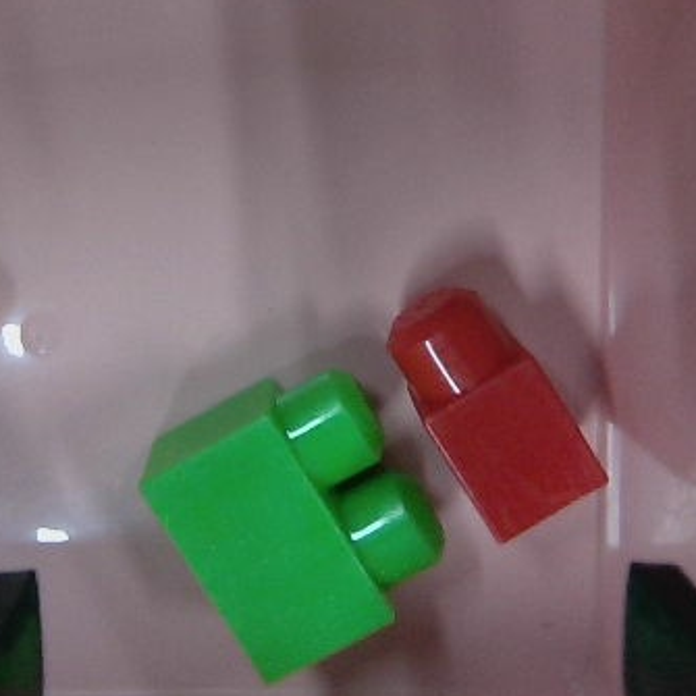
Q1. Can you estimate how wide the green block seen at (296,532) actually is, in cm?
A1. Approximately 5.3cm

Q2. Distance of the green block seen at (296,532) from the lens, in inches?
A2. Approximately 9.2in

